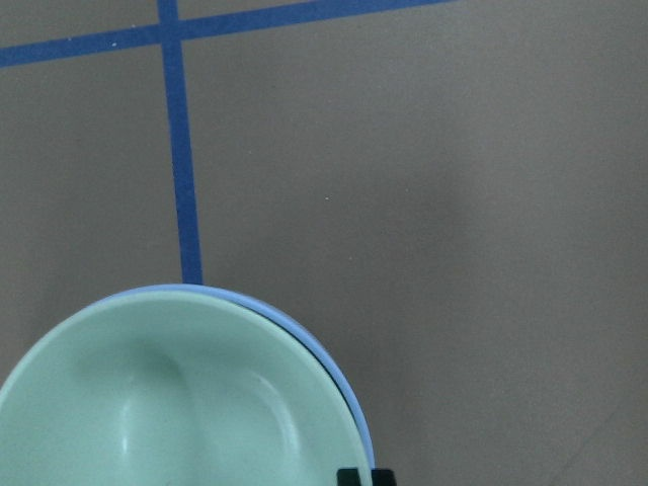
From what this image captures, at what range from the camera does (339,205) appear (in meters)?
0.222

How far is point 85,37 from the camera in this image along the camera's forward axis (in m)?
0.232

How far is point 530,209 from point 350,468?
0.453ft

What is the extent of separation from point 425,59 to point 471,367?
14.6cm

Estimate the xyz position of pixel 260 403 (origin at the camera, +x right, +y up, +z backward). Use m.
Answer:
(-0.027, -0.069, -0.198)

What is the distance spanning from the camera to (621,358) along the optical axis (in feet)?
0.693

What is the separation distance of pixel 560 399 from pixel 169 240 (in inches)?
7.75

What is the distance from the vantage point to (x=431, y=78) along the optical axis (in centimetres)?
22.0

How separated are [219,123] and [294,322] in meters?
0.103

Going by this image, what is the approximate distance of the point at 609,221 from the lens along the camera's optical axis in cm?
21.3

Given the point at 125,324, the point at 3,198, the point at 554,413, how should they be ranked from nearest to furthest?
the point at 125,324, the point at 554,413, the point at 3,198

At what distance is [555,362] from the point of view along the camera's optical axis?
0.213 m

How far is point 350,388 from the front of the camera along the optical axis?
215mm

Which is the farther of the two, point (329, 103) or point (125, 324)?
point (329, 103)

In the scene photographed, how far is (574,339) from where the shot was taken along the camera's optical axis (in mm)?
213

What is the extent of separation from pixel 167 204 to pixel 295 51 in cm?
9.6

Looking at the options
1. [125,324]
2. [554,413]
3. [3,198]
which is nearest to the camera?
[125,324]

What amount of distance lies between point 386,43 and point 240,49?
0.231 ft

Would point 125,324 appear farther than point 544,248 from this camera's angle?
No

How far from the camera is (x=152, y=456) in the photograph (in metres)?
0.198

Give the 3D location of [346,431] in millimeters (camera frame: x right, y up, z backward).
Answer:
(8, -72, -175)

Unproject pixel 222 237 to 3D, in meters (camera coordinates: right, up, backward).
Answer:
(-0.049, 0.002, -0.225)

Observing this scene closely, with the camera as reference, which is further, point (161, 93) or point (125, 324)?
point (161, 93)
